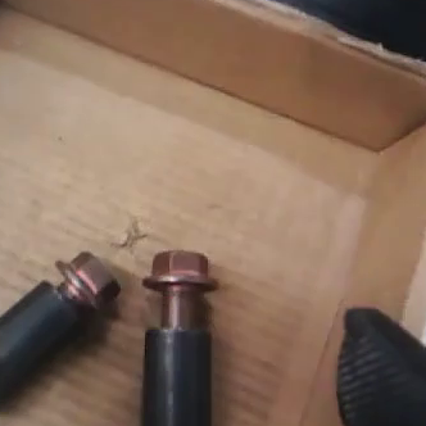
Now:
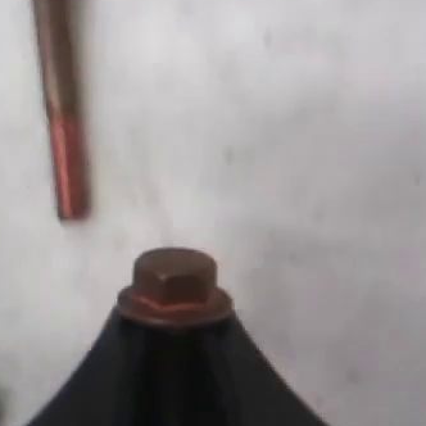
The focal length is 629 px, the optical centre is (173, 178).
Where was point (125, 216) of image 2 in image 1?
out of view
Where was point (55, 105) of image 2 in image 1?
out of view
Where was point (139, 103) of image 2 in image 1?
out of view
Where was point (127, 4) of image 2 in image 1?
out of view
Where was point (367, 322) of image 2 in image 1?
out of view
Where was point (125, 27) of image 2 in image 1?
out of view
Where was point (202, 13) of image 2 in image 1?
out of view
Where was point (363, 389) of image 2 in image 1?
out of view
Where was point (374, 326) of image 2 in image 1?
out of view
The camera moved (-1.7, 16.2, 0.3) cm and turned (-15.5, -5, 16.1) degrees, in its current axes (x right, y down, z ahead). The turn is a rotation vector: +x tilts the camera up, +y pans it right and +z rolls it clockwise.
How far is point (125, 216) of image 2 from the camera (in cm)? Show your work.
In image 1: out of view, so can't triangulate
Depth ≈ 18.3 cm
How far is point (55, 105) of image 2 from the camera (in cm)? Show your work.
In image 1: out of view, so can't triangulate
Depth ≈ 17.4 cm
